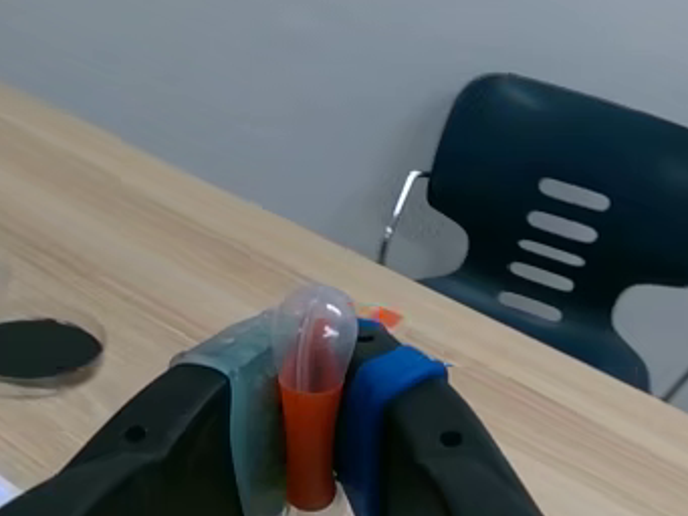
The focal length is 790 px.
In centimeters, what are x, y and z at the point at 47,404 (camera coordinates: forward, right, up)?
(45.8, -17.0, -8.5)

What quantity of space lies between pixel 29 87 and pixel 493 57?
72.5 cm

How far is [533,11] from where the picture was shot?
49.13 inches

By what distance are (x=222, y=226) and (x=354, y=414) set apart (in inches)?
24.36

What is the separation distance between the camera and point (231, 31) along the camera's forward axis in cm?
124.8

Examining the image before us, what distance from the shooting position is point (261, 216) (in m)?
0.744

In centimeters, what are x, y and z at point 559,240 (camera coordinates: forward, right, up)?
(126.7, 34.9, 2.7)

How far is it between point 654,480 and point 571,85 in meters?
0.922

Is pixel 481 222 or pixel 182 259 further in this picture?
pixel 481 222

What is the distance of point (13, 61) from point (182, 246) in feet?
2.448

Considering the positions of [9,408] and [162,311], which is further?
[162,311]

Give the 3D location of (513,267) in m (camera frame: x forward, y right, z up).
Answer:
(1.311, 0.283, -0.016)

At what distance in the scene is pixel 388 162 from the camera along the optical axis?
136.1cm

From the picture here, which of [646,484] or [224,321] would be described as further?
[224,321]

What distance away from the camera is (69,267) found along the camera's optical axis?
596mm

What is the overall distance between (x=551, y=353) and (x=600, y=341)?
0.675 metres

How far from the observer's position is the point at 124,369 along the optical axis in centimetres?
50.2

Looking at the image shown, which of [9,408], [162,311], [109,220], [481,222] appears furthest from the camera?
[481,222]

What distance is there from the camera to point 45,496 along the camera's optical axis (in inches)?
2.88

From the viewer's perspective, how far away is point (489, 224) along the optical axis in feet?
4.187

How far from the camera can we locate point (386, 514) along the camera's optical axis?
9.9 centimetres

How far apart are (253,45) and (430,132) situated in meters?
0.318

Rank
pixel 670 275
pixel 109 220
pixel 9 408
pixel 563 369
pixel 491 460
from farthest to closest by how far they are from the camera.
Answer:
pixel 670 275, pixel 109 220, pixel 563 369, pixel 9 408, pixel 491 460
